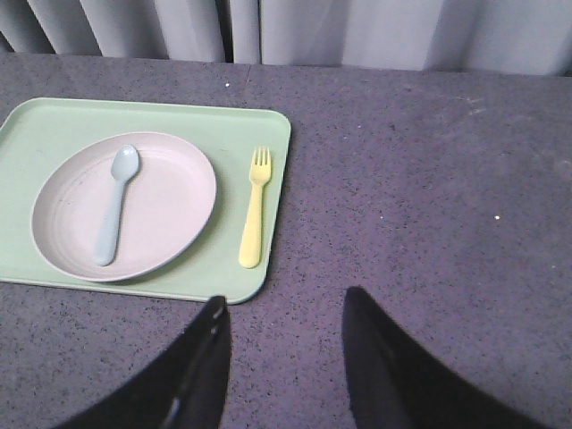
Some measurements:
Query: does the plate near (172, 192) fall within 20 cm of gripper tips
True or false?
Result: false
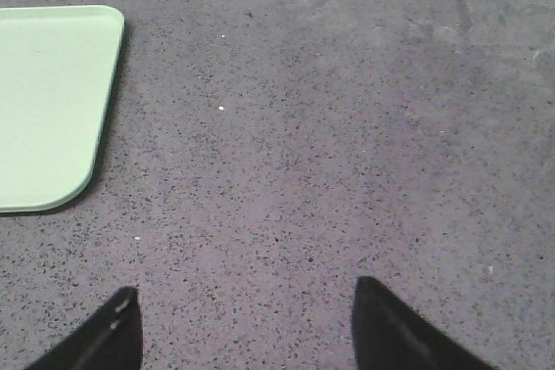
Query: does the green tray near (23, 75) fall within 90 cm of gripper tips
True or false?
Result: true
